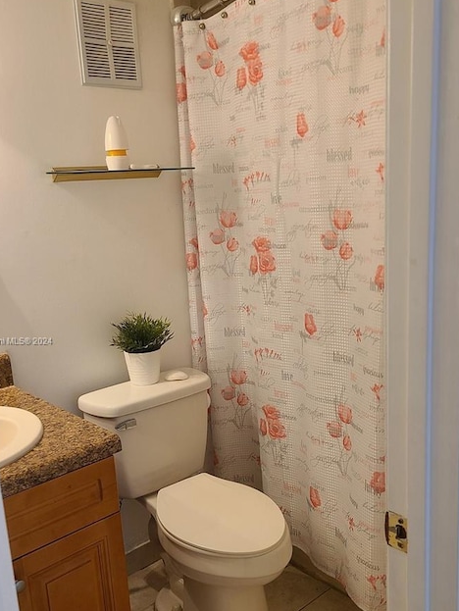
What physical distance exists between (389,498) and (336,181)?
3.53ft

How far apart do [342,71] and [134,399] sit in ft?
3.62

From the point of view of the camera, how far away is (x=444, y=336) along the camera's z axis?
0.80 metres

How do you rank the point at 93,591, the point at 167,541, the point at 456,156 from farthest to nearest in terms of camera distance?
the point at 167,541, the point at 93,591, the point at 456,156

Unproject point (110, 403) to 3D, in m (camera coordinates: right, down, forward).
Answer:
(-0.36, 0.30, 1.97)

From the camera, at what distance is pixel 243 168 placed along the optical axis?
6.93 ft

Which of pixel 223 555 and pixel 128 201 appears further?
pixel 128 201

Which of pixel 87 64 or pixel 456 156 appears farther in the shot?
pixel 87 64

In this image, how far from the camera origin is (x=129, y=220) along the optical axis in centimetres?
219

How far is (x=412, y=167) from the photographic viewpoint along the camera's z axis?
799 mm

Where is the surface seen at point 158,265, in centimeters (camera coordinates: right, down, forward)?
(-25, -14, 228)

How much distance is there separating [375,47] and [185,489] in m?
1.38

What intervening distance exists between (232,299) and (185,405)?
0.41m

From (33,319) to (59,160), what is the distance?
489 millimetres

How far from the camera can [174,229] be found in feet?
7.58

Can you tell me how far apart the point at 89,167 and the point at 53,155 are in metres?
0.12

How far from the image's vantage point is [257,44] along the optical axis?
197cm

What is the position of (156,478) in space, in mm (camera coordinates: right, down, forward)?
(-237, 559, 2081)

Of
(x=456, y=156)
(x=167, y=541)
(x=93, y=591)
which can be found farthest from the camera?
(x=167, y=541)

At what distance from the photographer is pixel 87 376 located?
7.06ft

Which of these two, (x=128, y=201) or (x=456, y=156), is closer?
(x=456, y=156)

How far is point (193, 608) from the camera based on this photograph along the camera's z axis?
1.97m

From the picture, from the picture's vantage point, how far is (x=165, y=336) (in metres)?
2.22
